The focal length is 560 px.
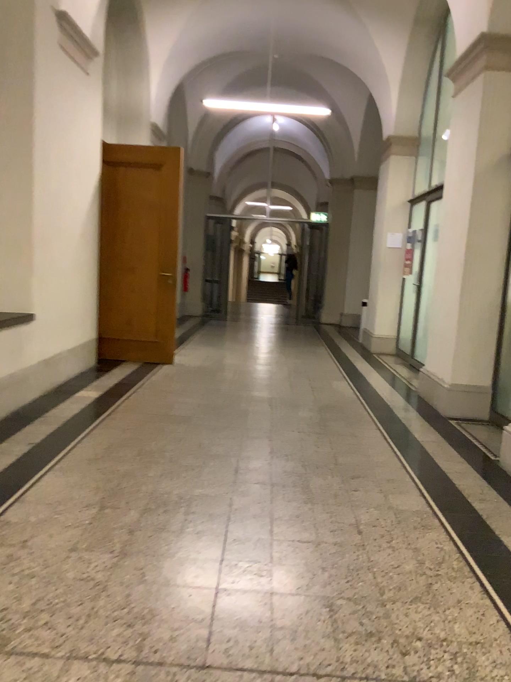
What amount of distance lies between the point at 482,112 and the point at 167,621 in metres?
4.45

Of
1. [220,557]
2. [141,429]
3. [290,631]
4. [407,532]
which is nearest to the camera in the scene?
[290,631]

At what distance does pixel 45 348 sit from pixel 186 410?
1263 mm

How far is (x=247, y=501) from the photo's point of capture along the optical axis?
280 centimetres

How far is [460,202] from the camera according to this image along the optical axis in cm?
475

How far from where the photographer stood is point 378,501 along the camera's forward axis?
289 centimetres

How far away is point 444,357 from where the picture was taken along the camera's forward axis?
483 centimetres

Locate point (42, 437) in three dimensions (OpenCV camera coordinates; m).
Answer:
(-1.33, 0.65, 3.55)

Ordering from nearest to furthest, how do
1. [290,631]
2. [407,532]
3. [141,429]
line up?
1. [290,631]
2. [407,532]
3. [141,429]

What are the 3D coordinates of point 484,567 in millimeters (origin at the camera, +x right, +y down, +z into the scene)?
(932, 948, 2291)

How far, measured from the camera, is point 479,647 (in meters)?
1.80

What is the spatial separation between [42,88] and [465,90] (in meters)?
3.37

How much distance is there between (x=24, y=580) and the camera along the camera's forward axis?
2012 mm

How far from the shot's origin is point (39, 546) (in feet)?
7.38

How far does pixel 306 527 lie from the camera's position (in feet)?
8.38

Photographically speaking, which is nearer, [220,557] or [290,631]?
[290,631]

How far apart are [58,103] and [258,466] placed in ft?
10.7

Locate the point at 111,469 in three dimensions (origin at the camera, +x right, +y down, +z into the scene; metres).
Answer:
(-0.78, 0.74, 3.08)

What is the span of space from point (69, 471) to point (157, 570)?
1.09 meters

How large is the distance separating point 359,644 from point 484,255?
3663mm

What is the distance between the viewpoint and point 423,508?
9.27ft

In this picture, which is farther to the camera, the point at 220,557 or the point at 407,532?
the point at 407,532
